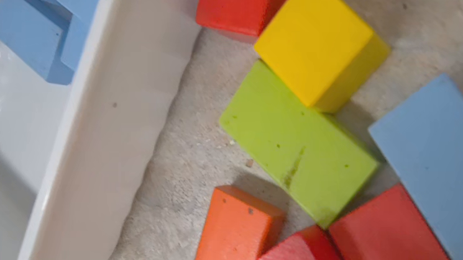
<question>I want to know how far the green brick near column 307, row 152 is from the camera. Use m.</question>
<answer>0.155</answer>
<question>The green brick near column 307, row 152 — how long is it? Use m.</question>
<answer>0.059</answer>
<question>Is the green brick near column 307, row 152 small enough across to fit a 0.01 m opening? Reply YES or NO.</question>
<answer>NO</answer>
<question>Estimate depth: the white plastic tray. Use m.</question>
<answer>0.268</answer>
